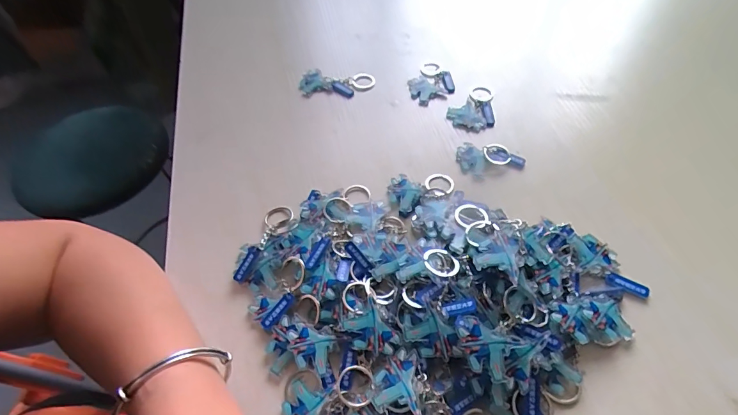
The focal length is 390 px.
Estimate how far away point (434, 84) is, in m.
0.430
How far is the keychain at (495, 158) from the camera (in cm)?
36.4
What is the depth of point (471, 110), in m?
0.405
